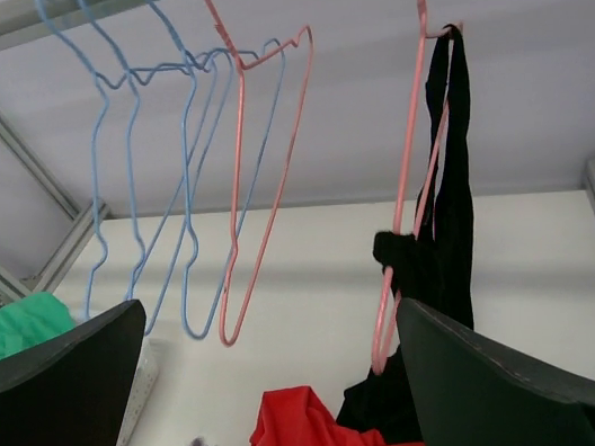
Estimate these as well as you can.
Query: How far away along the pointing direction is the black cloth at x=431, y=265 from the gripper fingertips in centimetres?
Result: Along the tool axis, the black cloth at x=431, y=265 sits beyond the tool tip by 10.7 cm.
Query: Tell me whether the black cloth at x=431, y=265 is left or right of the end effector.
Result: From the hand's current position, the black cloth at x=431, y=265 is to the right.
